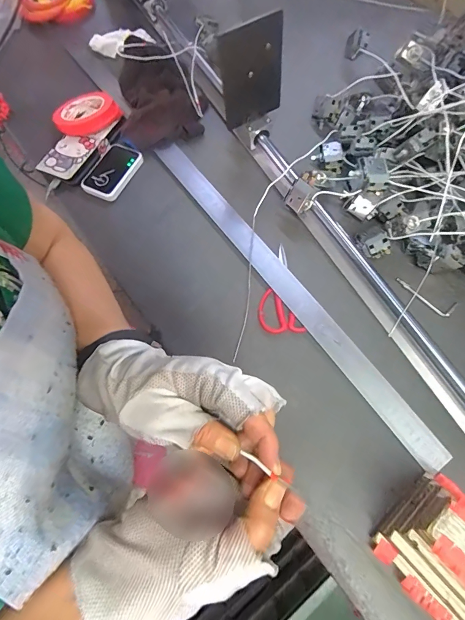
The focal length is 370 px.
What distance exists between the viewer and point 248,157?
2.080 ft

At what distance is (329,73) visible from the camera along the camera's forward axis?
711 millimetres

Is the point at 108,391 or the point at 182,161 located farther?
the point at 182,161

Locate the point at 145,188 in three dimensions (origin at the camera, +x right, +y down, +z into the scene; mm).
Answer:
(-148, -208, 622)

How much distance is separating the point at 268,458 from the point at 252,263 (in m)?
0.364

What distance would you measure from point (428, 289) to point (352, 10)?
635mm

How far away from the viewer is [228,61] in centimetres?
50.4

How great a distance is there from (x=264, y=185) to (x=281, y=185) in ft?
0.094

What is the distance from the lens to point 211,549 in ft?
0.679

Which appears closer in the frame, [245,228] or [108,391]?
[108,391]

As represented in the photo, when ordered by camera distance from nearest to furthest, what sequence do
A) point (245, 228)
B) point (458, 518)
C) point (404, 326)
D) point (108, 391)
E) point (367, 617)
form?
point (108, 391) → point (458, 518) → point (367, 617) → point (404, 326) → point (245, 228)

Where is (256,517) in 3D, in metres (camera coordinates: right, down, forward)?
(0.014, 0.116, 0.210)

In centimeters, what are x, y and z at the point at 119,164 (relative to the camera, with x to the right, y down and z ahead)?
(-19.3, -25.0, 62.5)

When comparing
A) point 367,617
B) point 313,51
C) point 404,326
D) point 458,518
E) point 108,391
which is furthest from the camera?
point 313,51

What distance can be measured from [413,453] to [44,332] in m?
0.426

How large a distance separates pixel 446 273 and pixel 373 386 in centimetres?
20.6

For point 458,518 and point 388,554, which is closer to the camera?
point 458,518

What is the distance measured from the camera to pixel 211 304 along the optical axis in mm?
540

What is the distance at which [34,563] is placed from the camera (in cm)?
20.5

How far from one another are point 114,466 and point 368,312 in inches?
14.47

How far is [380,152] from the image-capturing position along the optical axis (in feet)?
1.700

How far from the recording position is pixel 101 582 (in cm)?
21.8

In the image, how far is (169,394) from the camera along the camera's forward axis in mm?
240
